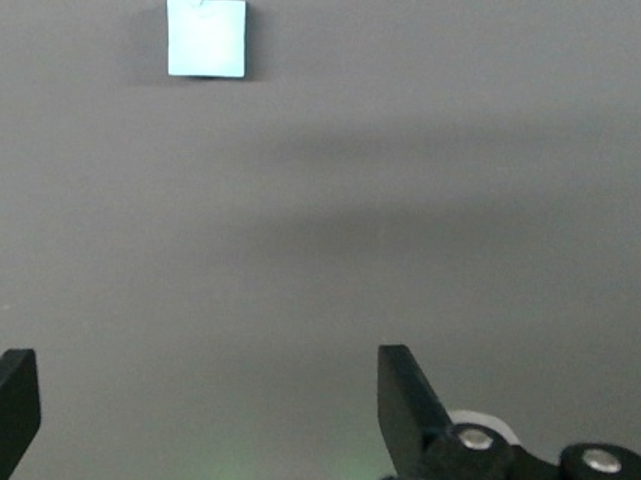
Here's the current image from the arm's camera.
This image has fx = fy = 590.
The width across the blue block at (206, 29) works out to 6cm.
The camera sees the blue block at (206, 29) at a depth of 47cm.
